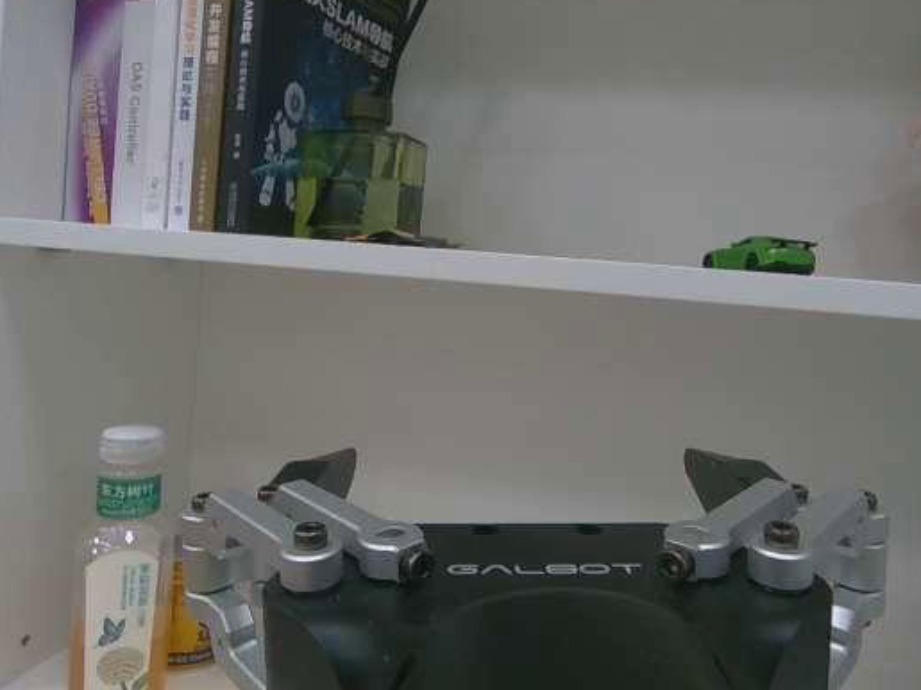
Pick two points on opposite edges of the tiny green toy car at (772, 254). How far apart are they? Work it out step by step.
True span: about 6.4 cm
Opposite edges: (711, 251), (816, 257)
Apparent span = sqrt((816 - 711)^2 + (257 - 251)^2) = 105 px
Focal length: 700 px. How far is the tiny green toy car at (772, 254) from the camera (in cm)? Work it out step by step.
Depth = focal length * true span / apparent span = 700 * 6.4 / 105 = 42.7 cm
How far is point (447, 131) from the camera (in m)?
0.64
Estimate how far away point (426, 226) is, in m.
0.65
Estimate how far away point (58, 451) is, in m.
0.54
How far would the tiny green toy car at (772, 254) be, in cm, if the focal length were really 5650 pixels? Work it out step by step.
Depth = focal length * true span / apparent span = 5650 * 6.4 / 105 = 344.4 cm
